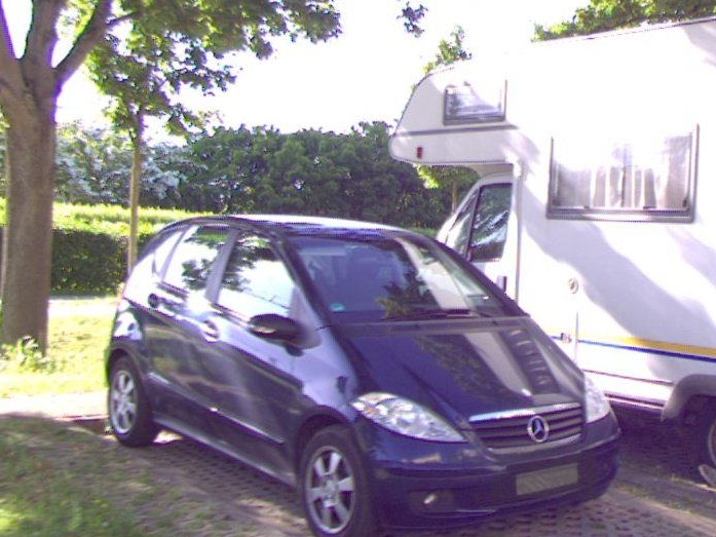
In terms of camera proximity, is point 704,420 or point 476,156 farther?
point 476,156

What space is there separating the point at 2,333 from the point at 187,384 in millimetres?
5701

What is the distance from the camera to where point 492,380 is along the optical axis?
520 cm

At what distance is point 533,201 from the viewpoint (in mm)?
7573

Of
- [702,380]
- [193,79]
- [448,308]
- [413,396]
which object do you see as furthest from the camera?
[193,79]

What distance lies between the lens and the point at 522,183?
7621mm

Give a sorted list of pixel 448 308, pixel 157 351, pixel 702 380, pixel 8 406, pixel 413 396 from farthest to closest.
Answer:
pixel 8 406, pixel 157 351, pixel 702 380, pixel 448 308, pixel 413 396

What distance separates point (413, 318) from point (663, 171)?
2.26 meters

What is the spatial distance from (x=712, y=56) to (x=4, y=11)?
7.54m

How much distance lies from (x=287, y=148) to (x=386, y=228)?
144 feet

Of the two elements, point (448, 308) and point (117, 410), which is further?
point (117, 410)

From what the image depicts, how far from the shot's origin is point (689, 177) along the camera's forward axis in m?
6.45

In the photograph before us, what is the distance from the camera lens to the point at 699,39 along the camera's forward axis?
6.32 m

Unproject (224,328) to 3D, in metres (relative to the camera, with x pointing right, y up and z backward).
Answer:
(-0.77, -0.34, -6.22)

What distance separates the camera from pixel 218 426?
6.41 m

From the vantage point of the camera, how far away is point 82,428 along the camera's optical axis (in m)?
7.59

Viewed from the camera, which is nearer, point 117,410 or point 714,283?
point 714,283

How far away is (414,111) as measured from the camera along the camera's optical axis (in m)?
8.72

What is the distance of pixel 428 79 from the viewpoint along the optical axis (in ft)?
28.1

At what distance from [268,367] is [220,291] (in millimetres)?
873

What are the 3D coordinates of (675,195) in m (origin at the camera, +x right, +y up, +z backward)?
(2.11, 0.47, -6.58)

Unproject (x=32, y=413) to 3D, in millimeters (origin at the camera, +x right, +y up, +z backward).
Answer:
(-2220, -969, -7483)

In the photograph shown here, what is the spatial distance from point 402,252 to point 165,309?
1.63 m
